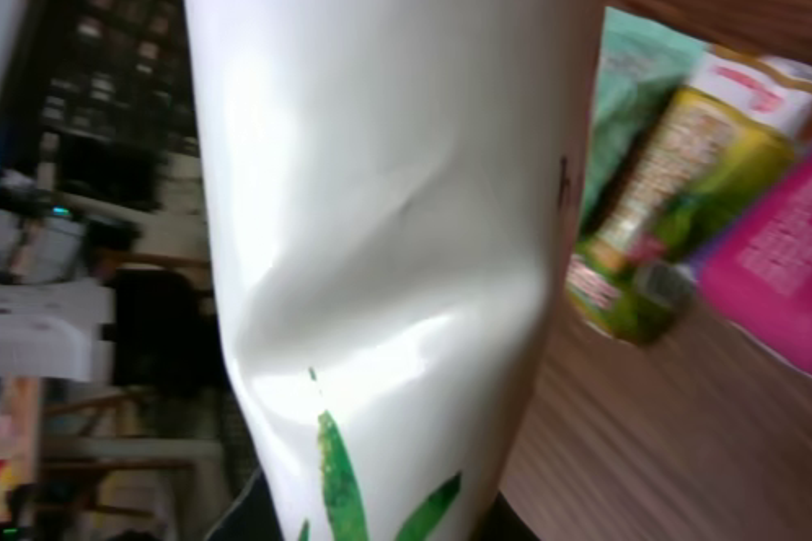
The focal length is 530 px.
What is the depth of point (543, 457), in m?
0.285
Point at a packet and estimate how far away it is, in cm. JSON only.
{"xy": [752, 101], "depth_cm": 21.3}
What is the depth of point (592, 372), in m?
0.278
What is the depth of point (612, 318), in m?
0.235
